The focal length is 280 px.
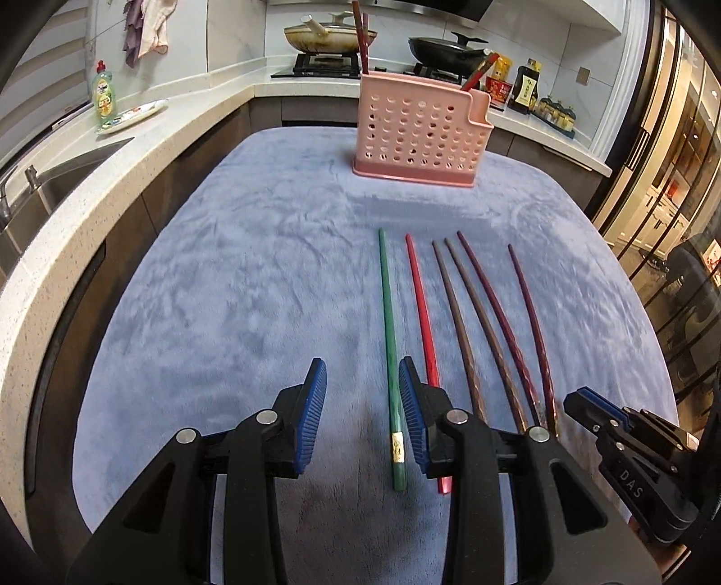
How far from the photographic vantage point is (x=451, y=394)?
181 millimetres

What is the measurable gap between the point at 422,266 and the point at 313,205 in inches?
5.59

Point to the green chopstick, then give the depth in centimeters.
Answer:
(389, 332), 20.8 centimeters

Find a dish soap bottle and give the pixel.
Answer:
[104, 95]

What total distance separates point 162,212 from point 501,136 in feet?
2.954

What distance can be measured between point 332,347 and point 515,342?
154 millimetres

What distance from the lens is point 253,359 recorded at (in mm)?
185

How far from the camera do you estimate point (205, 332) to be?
0.192 meters

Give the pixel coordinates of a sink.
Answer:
(55, 180)

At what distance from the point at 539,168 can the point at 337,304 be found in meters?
0.952

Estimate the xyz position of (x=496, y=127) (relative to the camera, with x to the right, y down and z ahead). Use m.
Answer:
(0.413, -0.505, 0.664)

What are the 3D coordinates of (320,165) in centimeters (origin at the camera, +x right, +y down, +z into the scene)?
(-5.9, -18.4, 37.0)

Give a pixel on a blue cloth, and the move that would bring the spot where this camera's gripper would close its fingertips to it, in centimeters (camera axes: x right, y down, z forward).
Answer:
[225,269], offset (-12.5, -5.5, 10.2)

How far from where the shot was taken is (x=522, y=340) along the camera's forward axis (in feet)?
0.704

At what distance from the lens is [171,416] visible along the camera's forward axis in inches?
5.78

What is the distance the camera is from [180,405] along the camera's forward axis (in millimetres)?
154

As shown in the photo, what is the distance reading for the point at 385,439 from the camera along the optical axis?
0.525 ft

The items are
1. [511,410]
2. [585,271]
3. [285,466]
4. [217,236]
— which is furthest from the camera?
[585,271]

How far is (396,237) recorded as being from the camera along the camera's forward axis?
28.0 cm

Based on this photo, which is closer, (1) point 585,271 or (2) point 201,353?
(2) point 201,353

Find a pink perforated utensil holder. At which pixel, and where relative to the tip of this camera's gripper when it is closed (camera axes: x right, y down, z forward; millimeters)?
(417,130), offset (72, -241, 175)
